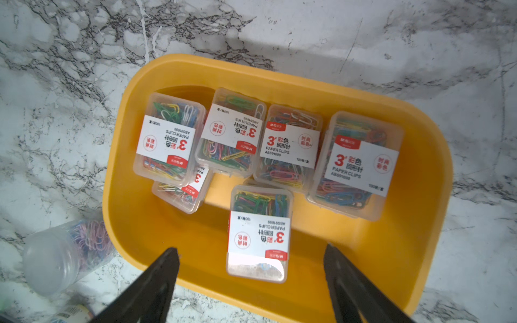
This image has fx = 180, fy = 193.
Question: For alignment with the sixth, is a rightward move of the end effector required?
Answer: No.

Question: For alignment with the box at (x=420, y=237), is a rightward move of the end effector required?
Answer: Yes.

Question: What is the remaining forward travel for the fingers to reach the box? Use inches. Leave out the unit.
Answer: 1.2

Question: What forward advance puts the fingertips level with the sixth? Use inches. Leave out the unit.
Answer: 3.3

